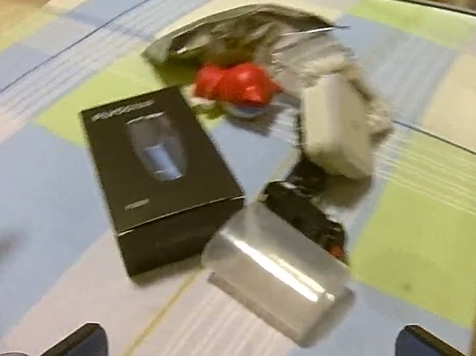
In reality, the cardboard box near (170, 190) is 3.0 inches wide.
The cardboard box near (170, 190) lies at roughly 11.2 inches from the camera.
